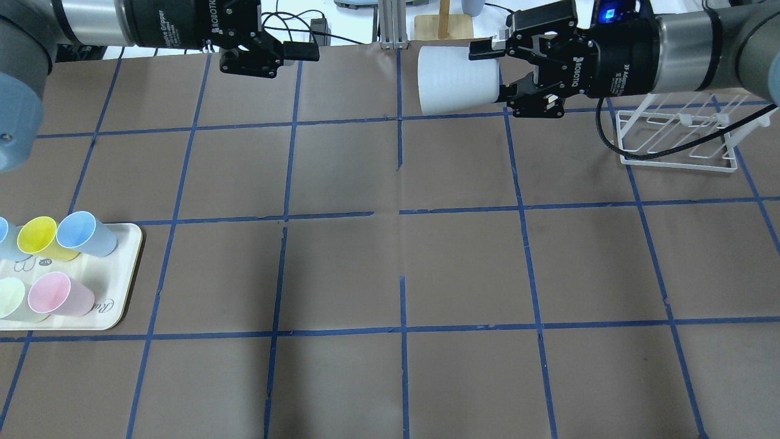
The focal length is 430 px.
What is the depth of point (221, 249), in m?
0.87
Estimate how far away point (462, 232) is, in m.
0.86
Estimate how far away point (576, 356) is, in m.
0.75
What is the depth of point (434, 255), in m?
0.84
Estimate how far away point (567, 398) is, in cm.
72.2
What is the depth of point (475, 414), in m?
0.72
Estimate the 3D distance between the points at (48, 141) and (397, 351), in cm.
96.2
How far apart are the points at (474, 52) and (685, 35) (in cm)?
19.2
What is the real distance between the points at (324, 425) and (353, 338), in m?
0.15
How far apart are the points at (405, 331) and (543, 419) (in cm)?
27.2
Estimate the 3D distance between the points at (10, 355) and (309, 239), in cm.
59.4
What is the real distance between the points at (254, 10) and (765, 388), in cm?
95.2
